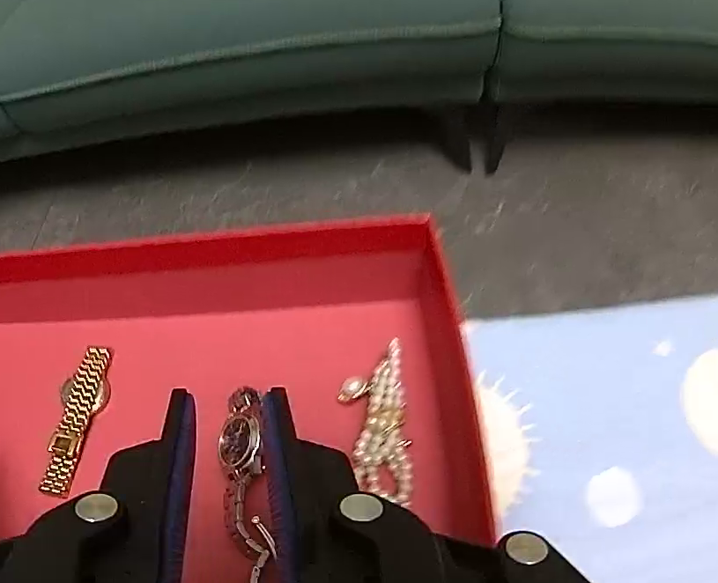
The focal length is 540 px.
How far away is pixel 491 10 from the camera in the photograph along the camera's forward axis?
0.610 meters

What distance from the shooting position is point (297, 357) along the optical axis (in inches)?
8.77

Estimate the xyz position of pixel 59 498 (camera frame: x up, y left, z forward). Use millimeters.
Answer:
(-85, 113, 179)

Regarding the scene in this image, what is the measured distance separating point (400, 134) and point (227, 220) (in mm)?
358

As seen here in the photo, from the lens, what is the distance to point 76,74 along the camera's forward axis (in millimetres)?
580

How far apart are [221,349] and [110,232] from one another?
70.8 centimetres

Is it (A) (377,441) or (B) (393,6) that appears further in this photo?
(B) (393,6)

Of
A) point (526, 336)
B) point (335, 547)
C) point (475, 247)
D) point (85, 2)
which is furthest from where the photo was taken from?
point (475, 247)

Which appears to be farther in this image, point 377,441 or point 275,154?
point 275,154

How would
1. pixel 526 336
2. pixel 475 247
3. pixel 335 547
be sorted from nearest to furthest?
pixel 335 547, pixel 526 336, pixel 475 247

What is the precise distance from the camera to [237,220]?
831 mm

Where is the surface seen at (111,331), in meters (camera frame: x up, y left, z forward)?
(-0.019, 0.112, 0.229)

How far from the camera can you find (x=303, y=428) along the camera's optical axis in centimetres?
20.3

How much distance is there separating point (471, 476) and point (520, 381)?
0.221 ft

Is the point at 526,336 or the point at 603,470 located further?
the point at 526,336

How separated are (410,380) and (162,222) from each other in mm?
724

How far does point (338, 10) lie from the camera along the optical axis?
58.7cm

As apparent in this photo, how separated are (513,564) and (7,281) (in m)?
0.231

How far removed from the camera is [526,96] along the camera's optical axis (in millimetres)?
746

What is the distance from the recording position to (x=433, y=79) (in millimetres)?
695

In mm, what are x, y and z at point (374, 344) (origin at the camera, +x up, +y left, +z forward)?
(-22, -7, 225)

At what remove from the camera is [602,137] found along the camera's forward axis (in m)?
0.947

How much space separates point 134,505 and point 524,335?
0.605ft
